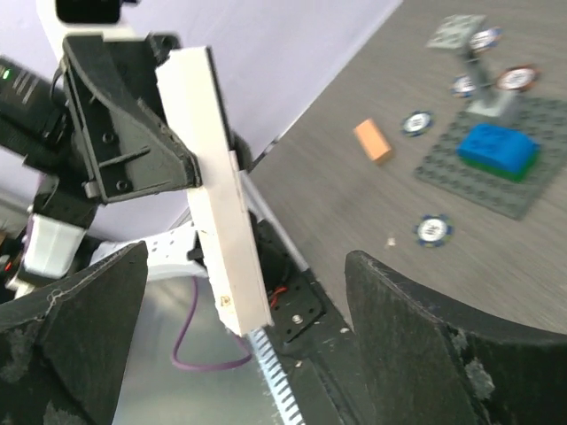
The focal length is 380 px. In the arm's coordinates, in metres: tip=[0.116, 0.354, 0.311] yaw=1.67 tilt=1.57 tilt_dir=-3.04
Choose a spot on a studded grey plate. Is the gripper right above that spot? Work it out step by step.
Studded grey plate: pixel (558, 123)
Spot straight below the gripper: (491, 400)
Error right in the picture ~ 0.148 m
Error up in the picture ~ 0.218 m
Picture right, in the arm's axes = (cos(yaw), sin(yaw)) = (cos(1.67), sin(1.67)) = (-0.099, 0.995)
Picture up, in the arm's axes = (-sin(yaw), cos(yaw)) = (-0.995, -0.099)
Move = error right * picture right + error up * picture up = 0.148 * (-0.099, 0.995) + 0.218 * (-0.995, -0.099) = (-0.232, 0.126) m
Goal = tip + move = (0.116, 0.354) + (-0.232, 0.126) = (-0.116, 0.480) m
Length of the move = sqrt((-0.232)**2 + 0.126**2) = 0.264 m
Lined up (within 0.02 m)? 0.264 >= 0.02, so no
